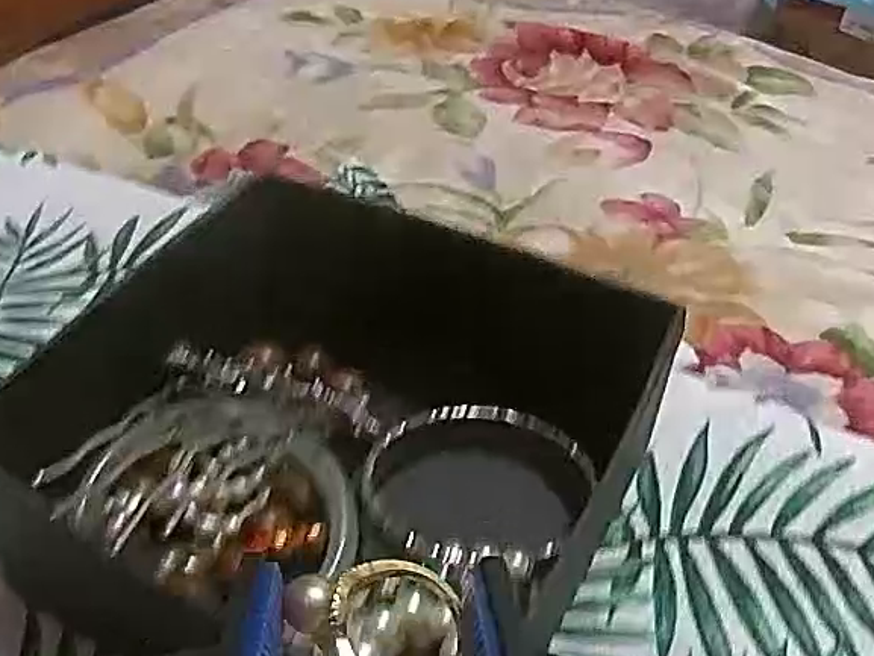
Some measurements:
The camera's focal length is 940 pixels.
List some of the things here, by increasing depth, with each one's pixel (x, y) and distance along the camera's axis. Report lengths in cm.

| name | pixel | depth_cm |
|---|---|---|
| silver bracelet | [567, 468] | 24.6 |
| silver bracelet | [309, 381] | 26.6 |

